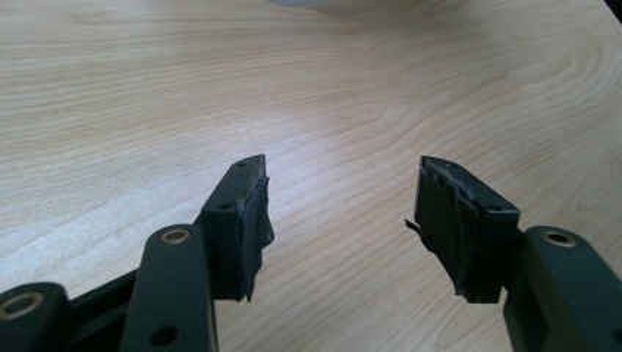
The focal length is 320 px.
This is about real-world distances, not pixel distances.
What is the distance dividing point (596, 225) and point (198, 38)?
1.074ft

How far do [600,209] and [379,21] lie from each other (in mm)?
244

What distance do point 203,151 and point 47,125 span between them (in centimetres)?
6.2

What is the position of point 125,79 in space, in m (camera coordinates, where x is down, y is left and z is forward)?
(-0.045, 0.088, 0.150)

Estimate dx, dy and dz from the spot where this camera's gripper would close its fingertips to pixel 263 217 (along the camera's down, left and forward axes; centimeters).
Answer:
(0.6, 2.5, -1.5)

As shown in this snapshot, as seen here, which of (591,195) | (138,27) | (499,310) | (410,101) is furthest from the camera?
(591,195)

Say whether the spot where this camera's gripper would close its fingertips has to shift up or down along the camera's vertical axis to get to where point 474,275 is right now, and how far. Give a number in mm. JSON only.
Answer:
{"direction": "down", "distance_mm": 17}

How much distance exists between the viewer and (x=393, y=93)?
0.717ft

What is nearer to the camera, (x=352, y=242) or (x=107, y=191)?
(x=107, y=191)

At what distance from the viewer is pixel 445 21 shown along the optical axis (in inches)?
10.92

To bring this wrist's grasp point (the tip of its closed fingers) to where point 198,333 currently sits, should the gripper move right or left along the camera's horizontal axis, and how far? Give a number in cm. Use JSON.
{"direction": "left", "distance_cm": 2.7}

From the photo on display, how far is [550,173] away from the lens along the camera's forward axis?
0.845 ft

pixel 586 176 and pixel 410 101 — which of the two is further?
pixel 586 176

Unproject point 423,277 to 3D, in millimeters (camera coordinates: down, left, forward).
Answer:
(57, -63, 174)

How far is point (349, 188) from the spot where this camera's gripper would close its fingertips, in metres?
0.065

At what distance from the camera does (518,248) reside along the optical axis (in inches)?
2.80

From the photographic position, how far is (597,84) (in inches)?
13.91

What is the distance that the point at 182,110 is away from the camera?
156 millimetres

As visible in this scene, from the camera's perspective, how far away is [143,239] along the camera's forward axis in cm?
12.9

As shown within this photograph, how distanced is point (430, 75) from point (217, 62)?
15.9 centimetres

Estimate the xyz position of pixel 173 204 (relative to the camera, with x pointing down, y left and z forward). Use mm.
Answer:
(13, 59, 139)

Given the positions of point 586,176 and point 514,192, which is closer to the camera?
point 514,192

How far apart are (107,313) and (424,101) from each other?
0.221 m

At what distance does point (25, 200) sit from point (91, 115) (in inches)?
1.67

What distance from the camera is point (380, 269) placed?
16.6 cm

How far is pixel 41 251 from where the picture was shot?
11.5 cm

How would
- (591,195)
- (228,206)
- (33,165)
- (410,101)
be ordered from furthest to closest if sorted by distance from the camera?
1. (591,195)
2. (410,101)
3. (33,165)
4. (228,206)
